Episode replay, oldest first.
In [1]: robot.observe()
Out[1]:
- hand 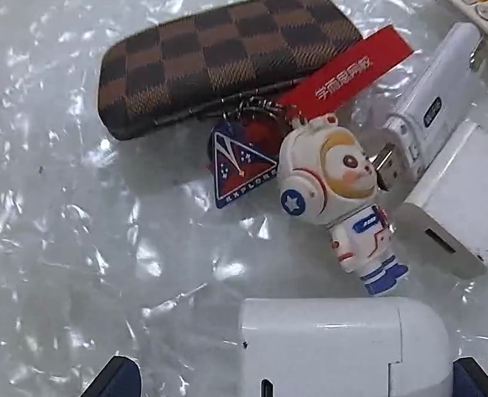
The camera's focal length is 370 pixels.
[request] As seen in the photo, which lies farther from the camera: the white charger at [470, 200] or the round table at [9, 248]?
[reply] round table
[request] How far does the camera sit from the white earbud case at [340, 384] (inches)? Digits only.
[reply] 3.2
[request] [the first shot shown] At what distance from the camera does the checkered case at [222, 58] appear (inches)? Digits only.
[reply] 5.1
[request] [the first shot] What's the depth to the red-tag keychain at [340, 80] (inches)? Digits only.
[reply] 4.8
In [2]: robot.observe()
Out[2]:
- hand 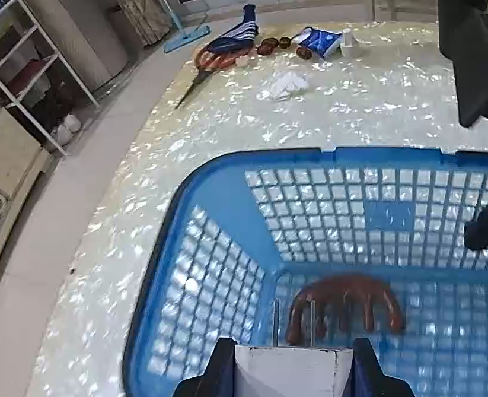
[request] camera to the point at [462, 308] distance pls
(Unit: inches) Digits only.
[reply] 10.0
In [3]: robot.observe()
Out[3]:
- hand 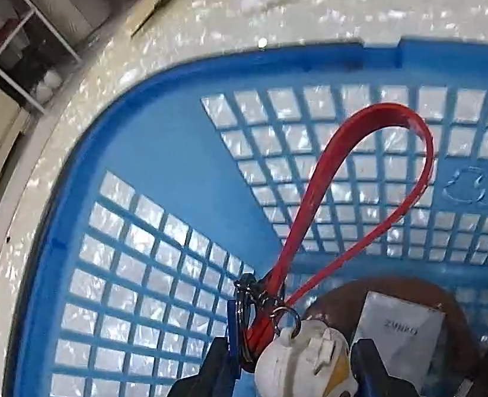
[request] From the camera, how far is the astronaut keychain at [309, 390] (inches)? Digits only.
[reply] 3.4
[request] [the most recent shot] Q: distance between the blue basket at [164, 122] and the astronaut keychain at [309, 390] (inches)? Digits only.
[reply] 3.9
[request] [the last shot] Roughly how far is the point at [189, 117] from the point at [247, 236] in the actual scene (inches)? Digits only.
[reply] 3.1
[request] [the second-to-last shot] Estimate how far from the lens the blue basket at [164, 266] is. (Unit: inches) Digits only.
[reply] 8.9
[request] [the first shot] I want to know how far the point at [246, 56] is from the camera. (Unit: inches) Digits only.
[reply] 5.0
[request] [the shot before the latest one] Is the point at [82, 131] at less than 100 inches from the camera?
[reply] yes
